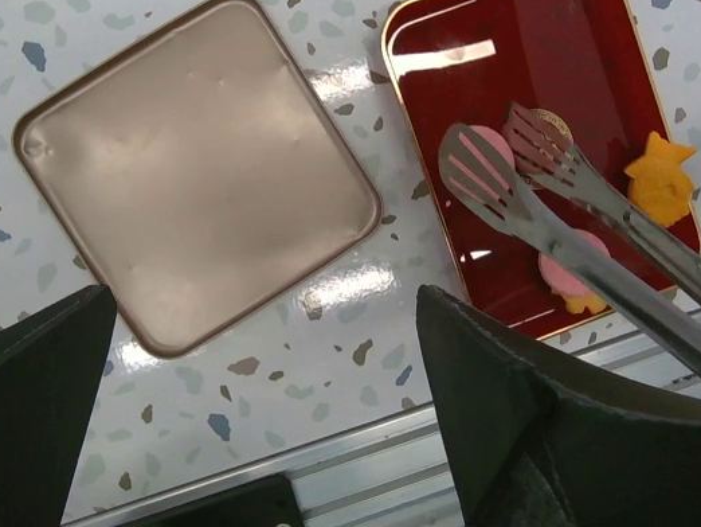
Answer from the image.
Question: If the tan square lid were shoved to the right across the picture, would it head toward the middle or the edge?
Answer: the middle

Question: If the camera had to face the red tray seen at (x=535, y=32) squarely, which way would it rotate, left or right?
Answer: right

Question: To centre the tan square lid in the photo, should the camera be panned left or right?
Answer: left

